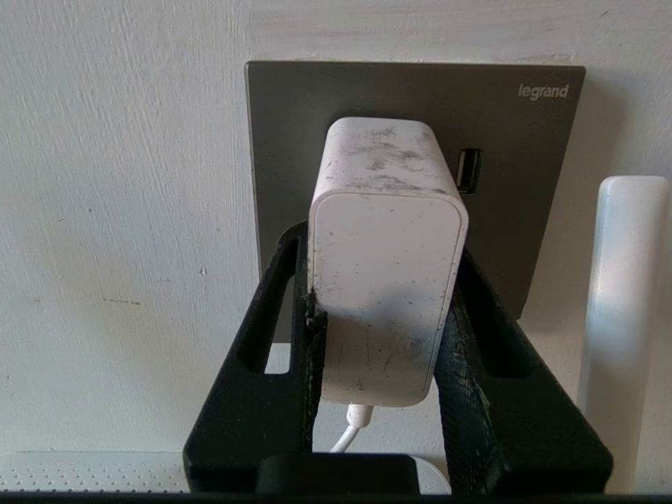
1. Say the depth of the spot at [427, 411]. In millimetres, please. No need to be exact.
195 millimetres
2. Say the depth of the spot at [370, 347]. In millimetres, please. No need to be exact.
103 millimetres
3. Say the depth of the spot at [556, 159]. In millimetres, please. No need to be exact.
133 millimetres
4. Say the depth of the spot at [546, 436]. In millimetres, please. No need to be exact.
67 millimetres
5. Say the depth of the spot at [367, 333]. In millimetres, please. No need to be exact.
101 millimetres
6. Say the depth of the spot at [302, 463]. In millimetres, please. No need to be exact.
60 millimetres
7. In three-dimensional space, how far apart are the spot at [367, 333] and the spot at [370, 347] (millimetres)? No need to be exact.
4 millimetres
